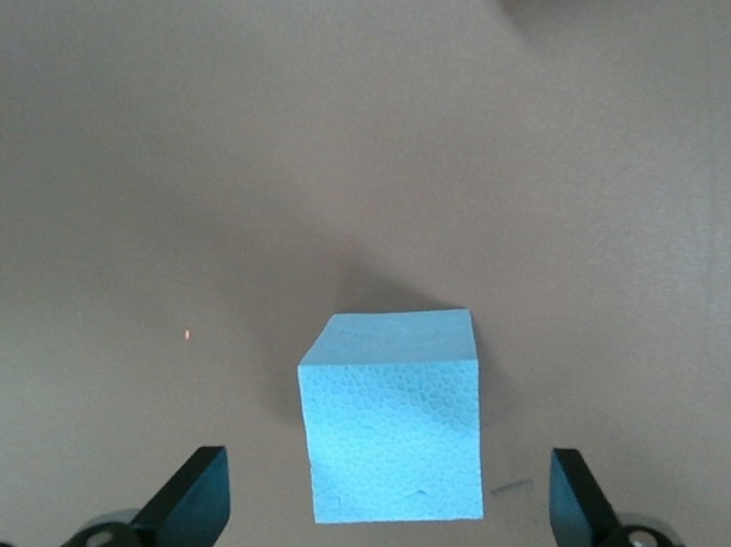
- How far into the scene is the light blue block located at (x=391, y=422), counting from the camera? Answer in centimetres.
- 18.0 cm.
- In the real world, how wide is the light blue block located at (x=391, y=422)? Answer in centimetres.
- 5.8 cm.
